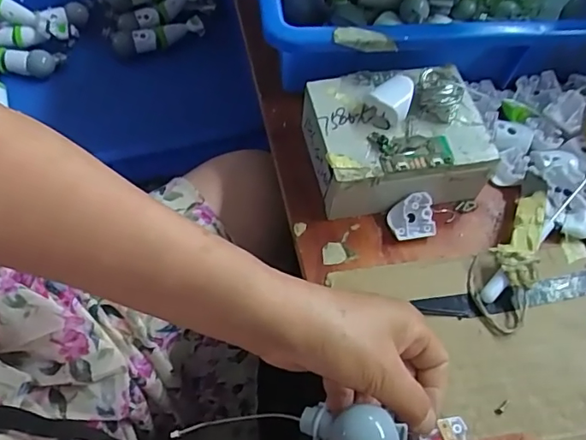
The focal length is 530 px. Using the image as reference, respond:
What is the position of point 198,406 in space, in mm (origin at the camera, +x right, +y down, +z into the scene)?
(-97, 191, 541)

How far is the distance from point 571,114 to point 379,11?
0.19m

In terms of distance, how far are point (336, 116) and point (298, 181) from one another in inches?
2.38

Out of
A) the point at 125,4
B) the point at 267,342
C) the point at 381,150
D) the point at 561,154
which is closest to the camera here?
the point at 267,342

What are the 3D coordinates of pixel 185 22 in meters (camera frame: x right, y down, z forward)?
(-0.159, -0.290, 0.777)

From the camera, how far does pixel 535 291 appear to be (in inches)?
14.49

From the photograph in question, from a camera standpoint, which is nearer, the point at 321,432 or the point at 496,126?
the point at 321,432

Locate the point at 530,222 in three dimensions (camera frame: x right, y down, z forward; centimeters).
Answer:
(17.1, 0.2, 37.9)

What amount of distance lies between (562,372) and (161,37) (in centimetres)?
66.1

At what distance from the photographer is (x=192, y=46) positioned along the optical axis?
0.77m

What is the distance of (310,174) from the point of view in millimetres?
417

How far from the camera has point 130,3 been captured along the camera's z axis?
0.76 m

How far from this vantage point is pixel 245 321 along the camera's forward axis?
0.878 feet

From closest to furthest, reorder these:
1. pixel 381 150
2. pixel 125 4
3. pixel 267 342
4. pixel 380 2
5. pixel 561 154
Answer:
pixel 267 342
pixel 381 150
pixel 561 154
pixel 380 2
pixel 125 4

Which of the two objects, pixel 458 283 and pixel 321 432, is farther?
pixel 458 283

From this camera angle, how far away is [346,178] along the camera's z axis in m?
0.36

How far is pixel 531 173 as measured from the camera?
16.11 inches

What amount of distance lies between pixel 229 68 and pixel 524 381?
0.56 meters

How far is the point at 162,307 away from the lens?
0.28m

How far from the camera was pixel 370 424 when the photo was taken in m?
0.27

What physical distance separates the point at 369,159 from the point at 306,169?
0.07m

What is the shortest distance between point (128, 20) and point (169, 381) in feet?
1.78

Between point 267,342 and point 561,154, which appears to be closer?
point 267,342
